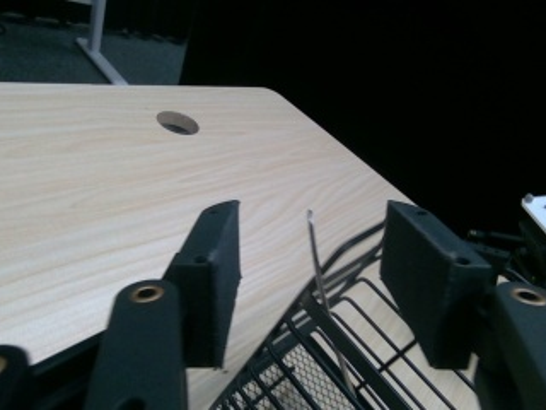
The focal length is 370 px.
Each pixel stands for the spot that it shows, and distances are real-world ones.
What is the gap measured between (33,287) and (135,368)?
21.5cm

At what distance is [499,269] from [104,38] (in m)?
2.30

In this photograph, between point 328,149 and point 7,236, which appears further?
point 328,149

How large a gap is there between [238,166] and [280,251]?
124mm

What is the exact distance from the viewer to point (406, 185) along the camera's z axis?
4.459 ft

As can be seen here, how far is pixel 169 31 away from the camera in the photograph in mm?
2354

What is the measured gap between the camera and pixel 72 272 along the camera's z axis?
239 mm

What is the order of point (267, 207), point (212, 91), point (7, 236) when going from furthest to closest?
1. point (212, 91)
2. point (267, 207)
3. point (7, 236)

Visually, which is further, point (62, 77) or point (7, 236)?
point (62, 77)

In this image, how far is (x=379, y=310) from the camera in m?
0.33

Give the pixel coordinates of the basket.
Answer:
(345, 359)

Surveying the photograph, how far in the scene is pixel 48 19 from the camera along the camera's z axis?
1.93m

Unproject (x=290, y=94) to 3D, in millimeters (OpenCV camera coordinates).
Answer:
(79, -481, 1612)

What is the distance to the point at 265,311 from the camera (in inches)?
10.88

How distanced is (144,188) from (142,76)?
5.842 ft

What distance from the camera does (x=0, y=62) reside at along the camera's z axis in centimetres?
148.8

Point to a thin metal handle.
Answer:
[316, 263]

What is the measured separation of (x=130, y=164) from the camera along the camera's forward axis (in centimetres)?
34.1

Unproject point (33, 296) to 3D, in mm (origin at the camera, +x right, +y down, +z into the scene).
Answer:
(-141, 54, 217)
